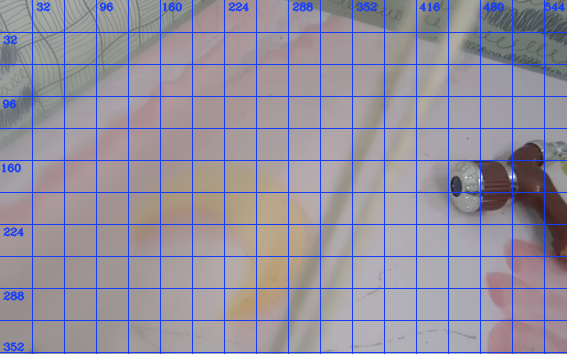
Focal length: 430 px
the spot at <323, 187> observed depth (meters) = 0.40
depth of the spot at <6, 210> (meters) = 0.38
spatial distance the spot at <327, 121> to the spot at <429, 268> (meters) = 0.17
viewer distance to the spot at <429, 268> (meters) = 0.35
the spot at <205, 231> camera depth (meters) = 0.37
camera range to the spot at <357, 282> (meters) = 0.34
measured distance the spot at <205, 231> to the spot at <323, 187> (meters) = 0.11
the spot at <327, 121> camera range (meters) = 0.46
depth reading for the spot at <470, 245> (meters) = 0.37
